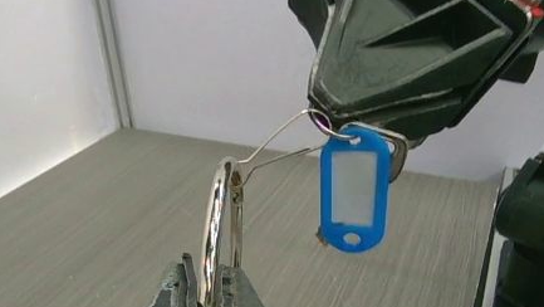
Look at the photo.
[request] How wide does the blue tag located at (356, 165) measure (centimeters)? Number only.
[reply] 2.1
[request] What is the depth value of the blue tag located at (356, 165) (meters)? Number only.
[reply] 0.155
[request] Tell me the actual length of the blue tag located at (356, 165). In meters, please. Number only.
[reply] 0.042
